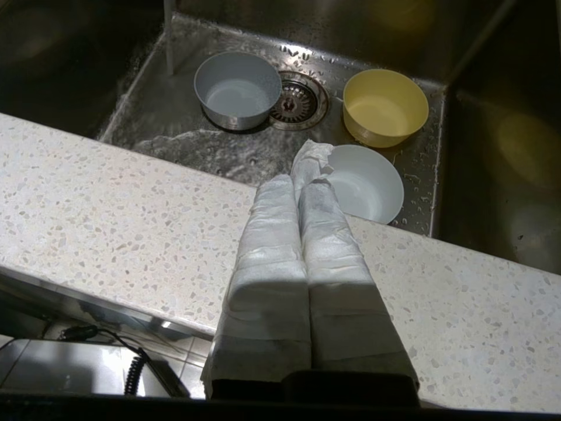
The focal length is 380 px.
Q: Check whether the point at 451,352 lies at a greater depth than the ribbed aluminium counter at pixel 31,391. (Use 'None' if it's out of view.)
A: None
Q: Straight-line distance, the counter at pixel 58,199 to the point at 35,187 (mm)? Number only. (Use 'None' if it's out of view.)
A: 18
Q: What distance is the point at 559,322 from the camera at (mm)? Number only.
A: 226
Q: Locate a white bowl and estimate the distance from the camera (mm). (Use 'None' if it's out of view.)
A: 364,182, 502 millimetres
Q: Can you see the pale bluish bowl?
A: yes
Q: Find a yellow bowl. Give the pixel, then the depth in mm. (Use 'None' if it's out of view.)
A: 384,106, 562 millimetres
